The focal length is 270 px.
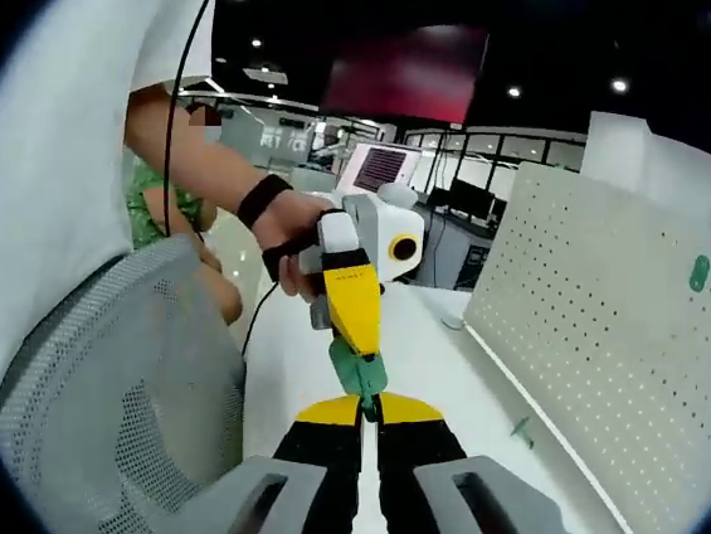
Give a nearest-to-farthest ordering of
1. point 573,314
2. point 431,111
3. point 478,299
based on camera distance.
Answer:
point 573,314 → point 478,299 → point 431,111

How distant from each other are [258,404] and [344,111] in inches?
34.04

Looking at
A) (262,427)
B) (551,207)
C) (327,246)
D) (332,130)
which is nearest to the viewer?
(327,246)

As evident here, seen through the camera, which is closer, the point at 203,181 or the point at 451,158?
the point at 203,181

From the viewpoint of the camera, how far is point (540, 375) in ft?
1.087

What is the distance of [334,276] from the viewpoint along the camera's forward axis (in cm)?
13.4

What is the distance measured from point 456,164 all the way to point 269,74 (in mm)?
4242

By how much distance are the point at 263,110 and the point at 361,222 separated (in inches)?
232.96

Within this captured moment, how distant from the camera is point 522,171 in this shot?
1.381ft

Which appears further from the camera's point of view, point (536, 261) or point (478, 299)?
point (478, 299)

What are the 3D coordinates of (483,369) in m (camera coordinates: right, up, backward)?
(0.225, -0.182, -0.407)

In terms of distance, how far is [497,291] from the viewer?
465 mm

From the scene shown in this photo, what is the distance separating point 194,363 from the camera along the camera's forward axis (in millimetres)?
206

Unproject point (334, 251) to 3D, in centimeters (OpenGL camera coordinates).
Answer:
(-1.2, 0.9, -15.5)

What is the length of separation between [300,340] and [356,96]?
76.2 cm

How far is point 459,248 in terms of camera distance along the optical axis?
2180 mm

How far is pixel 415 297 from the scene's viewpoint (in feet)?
2.013

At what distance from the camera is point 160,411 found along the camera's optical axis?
0.463 ft

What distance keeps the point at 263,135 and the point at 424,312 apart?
18.236 ft

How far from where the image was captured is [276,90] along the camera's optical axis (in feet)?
15.571

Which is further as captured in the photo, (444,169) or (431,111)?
(444,169)

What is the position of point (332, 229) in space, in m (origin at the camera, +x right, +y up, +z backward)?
(-0.014, 0.023, -0.162)

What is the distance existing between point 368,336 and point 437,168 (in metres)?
6.009
